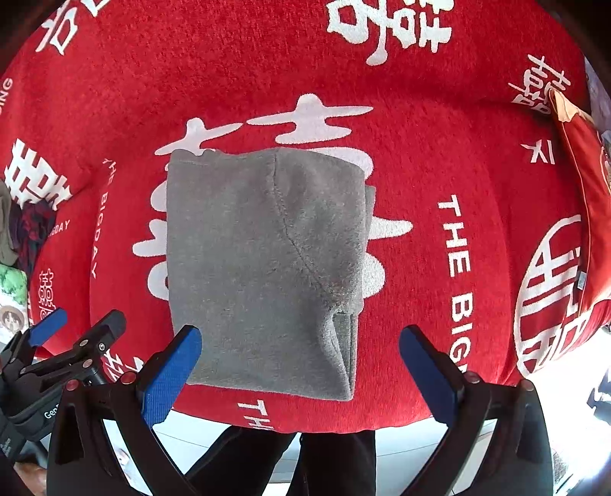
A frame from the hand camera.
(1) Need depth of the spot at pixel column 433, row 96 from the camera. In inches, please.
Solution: About 10.4 in
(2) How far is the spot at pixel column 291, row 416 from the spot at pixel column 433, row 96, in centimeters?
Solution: About 52.1 cm
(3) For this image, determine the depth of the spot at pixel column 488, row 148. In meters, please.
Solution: About 0.259 m
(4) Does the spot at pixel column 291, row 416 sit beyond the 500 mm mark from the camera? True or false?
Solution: False
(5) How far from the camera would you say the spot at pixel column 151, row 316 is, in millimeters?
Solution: About 314 mm
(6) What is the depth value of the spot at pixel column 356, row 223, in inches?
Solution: About 9.7 in
